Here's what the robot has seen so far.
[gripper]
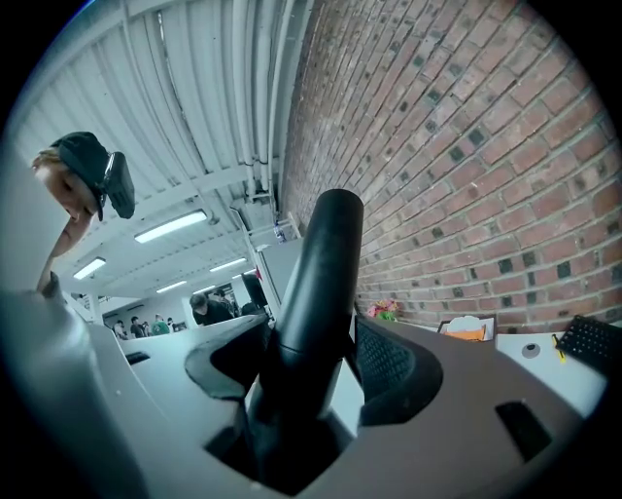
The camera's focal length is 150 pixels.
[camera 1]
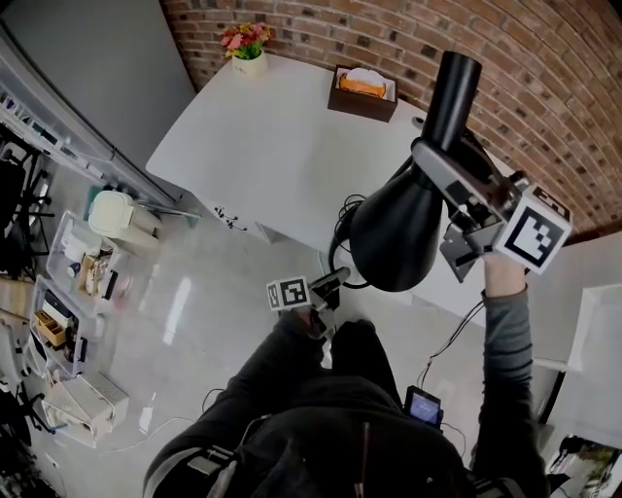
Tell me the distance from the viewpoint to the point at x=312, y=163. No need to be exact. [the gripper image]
977 millimetres

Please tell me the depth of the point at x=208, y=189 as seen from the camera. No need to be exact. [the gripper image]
1501 millimetres

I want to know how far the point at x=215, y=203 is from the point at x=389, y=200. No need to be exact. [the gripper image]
2422 millimetres

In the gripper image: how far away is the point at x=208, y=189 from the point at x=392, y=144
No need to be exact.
1908 millimetres

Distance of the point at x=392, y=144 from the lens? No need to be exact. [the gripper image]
425 millimetres

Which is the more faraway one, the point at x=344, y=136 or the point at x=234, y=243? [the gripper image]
the point at x=234, y=243

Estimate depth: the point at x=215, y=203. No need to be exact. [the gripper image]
2032 millimetres

